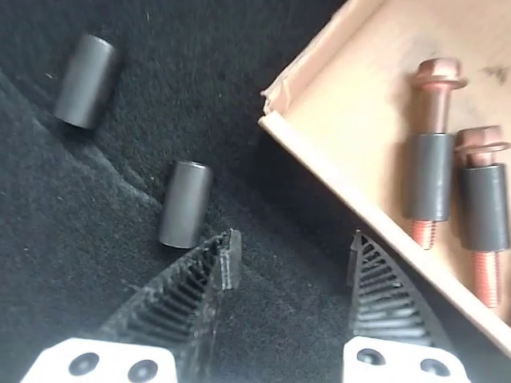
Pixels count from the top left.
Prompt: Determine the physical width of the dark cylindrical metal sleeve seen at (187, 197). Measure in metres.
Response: 0.018 m.

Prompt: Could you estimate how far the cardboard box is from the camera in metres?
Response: 0.157 m.

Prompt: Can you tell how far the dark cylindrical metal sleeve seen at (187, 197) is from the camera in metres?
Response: 0.146 m.

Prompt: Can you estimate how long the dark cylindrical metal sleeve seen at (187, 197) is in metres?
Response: 0.035 m.

